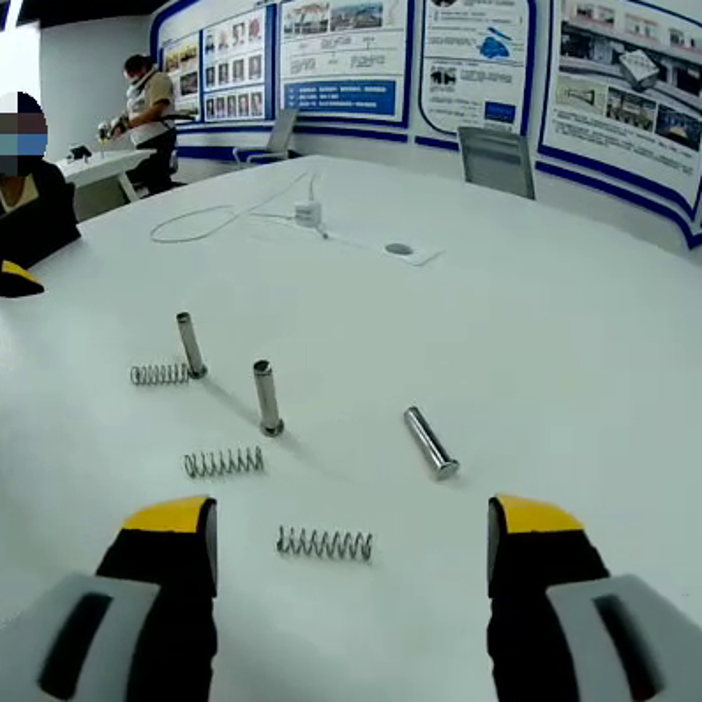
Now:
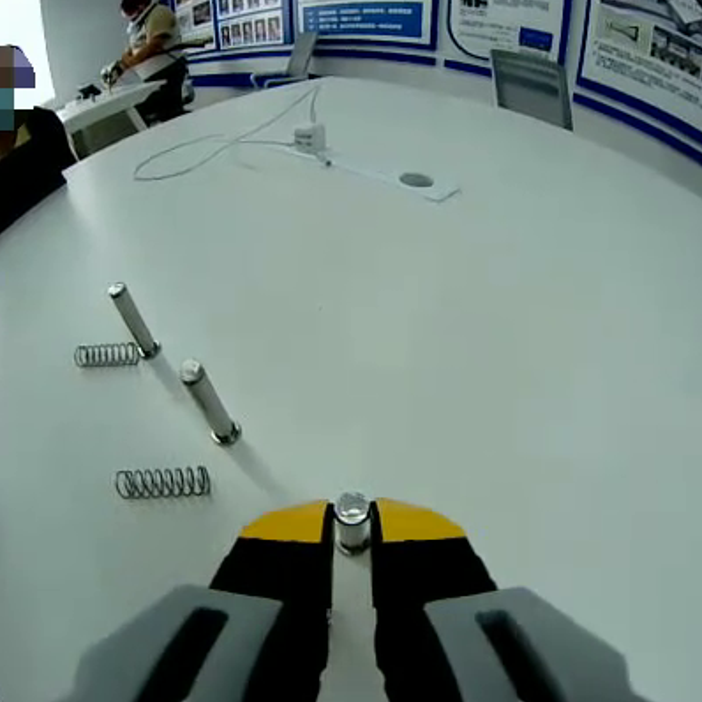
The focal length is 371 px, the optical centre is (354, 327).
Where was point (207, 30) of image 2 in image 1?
[193, 102]
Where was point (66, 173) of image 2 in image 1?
[79, 228]
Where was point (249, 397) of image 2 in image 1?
[289, 402]
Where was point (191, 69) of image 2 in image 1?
[178, 140]
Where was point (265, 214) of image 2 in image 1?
[279, 274]
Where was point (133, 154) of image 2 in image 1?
[146, 217]
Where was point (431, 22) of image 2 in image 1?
[403, 99]
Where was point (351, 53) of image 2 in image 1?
[329, 131]
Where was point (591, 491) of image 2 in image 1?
[555, 455]
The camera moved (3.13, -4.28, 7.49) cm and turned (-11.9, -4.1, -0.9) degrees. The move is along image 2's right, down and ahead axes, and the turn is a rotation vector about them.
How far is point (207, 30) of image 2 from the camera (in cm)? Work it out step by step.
Match in image 1: (193, 102)
Lens distortion: too large to triangulate
Estimated depth ≈ 265.3 cm
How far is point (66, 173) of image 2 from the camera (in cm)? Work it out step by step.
Match in image 1: (79, 228)
Lens distortion: too large to triangulate
Estimated depth ≈ 54.7 cm
